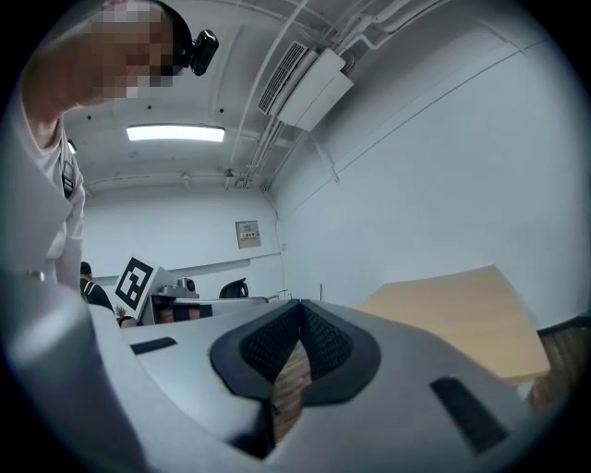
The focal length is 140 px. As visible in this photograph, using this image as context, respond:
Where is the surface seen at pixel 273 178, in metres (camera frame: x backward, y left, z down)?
(-2.756, 0.523, -1.153)

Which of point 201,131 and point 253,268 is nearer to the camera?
point 201,131

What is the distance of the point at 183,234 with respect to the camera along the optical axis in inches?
77.84

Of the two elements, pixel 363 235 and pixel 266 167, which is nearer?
pixel 363 235

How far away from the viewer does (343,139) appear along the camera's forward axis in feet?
4.53

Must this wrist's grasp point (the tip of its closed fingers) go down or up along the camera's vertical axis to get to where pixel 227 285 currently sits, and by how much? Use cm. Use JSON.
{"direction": "down", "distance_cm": 26.1}

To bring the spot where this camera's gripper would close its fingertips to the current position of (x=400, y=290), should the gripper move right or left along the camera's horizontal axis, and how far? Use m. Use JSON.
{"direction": "right", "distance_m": 0.799}

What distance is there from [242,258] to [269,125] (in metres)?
2.17

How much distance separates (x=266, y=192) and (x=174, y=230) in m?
1.96

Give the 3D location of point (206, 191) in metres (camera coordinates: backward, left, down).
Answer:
(-2.339, 1.781, -0.821)

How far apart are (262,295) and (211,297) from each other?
90.4 centimetres

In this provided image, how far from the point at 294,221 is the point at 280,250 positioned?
0.77 m

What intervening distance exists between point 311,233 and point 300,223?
1.012ft

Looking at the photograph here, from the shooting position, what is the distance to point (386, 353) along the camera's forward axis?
0.05 m

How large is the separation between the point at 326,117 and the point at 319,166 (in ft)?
2.26

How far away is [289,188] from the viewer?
2.42 metres

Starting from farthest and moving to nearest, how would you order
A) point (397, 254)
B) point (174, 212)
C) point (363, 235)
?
point (174, 212) > point (363, 235) > point (397, 254)

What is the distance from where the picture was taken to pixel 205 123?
4.323 feet

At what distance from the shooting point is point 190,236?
2.03 metres

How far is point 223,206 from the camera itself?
2.46 metres

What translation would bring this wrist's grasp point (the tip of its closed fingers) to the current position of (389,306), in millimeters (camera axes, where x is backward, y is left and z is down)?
(-642, -587, 410)

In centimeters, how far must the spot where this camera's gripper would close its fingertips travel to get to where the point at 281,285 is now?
276.8

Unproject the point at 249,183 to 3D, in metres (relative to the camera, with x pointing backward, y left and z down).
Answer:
(-2.703, 1.017, -1.054)

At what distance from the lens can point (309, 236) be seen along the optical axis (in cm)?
211.0

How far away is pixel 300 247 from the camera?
7.701 ft

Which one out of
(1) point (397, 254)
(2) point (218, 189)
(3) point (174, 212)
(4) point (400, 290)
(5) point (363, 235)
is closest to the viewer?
(4) point (400, 290)
